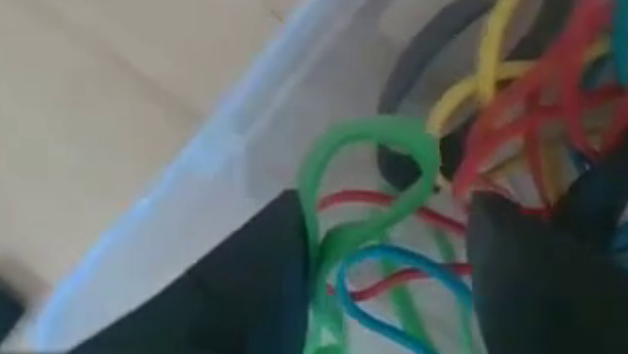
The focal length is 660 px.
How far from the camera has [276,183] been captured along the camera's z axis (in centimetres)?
18.3

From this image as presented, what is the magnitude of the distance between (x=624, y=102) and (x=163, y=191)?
4.80 inches

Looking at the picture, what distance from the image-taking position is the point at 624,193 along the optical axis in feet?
0.442

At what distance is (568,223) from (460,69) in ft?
0.140

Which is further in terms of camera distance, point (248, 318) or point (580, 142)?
point (580, 142)

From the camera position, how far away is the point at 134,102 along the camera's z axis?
180mm

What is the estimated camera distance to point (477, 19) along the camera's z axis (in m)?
0.149

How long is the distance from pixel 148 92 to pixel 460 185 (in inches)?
3.53

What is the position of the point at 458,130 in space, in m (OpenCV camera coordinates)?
(0.030, -0.010, 0.137)

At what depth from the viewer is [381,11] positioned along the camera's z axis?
0.520 feet

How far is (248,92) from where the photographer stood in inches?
6.81

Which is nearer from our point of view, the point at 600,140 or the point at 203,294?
the point at 203,294

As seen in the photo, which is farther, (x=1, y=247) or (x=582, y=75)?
(x=1, y=247)

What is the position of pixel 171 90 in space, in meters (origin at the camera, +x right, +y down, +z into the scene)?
(-0.038, -0.024, 0.176)

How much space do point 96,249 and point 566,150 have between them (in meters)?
0.136

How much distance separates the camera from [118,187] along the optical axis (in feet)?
0.628

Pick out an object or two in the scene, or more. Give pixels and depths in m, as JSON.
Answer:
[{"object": "bin", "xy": [349, 9], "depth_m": 0.160}]

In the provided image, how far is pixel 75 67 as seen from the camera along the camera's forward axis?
0.178m
